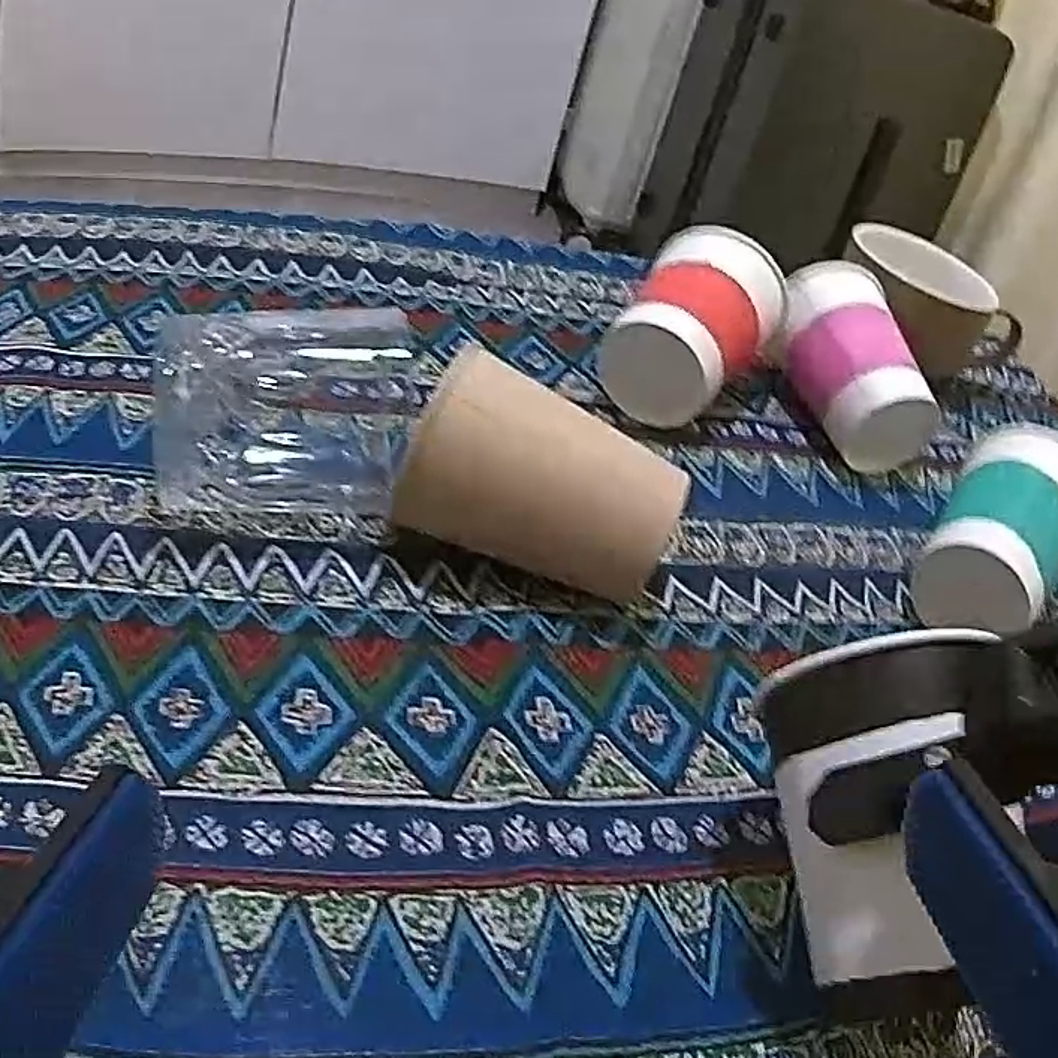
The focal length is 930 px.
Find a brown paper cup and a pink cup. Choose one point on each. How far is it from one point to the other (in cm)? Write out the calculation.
Brown paper cup: at (515, 478), depth ≈ 28.6 cm
Pink cup: at (855, 376), depth ≈ 41.1 cm
Difference in the image plane ≈ 16.4 cm
Depth difference = 41.1 - 28.6 = 12.5 cm
Distance = sqrt(difference in the image plane^2 + depth difference^2) = sqrt(16.4^2 + 12.5^2) = 20.6 cm
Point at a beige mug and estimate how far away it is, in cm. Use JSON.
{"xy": [948, 309], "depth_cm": 47.1}
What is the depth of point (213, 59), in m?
1.31
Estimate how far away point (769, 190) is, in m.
1.14
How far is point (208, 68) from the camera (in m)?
1.31
